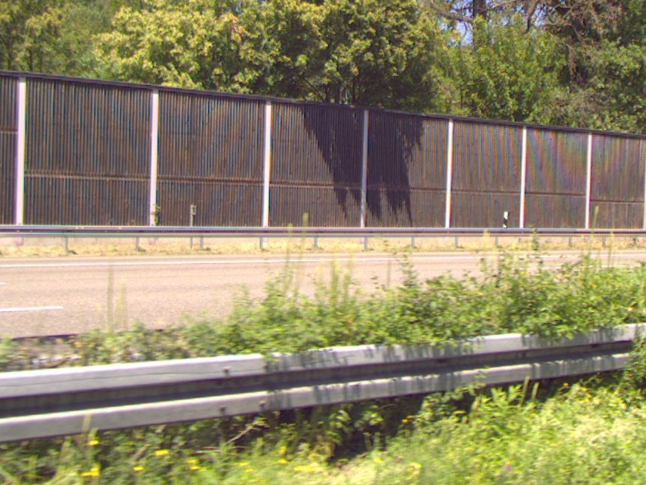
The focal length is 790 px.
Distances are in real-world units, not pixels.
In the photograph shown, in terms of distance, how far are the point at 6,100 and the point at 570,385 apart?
20711mm

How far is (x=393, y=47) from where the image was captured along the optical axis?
27214 mm

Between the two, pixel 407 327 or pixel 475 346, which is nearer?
pixel 407 327

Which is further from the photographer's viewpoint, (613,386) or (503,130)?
(503,130)

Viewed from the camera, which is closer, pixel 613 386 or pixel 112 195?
pixel 613 386

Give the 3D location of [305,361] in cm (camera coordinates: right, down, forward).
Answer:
(-10, 60, 418)

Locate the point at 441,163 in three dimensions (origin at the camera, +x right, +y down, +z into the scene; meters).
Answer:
(4.61, -2.96, 30.72)

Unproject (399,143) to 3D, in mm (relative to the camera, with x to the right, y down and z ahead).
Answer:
(2860, -3586, 29626)

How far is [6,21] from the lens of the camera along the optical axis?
1695 inches

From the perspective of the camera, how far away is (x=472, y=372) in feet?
15.6

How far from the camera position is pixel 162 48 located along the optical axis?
28049 mm

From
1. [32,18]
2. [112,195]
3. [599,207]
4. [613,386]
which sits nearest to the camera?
[613,386]

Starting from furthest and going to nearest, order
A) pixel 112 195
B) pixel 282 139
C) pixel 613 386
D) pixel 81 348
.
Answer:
pixel 282 139
pixel 112 195
pixel 613 386
pixel 81 348

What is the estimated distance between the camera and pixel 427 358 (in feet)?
15.4

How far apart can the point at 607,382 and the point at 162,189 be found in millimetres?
20648

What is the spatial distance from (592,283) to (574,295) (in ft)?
0.72

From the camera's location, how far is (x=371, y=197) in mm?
29186

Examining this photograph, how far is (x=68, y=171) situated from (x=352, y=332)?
808 inches

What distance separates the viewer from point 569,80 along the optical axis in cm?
4992

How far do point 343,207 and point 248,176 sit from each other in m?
3.99

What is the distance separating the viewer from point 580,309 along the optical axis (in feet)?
17.2

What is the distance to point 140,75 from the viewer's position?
28.1 m

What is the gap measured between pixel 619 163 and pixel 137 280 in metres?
28.7
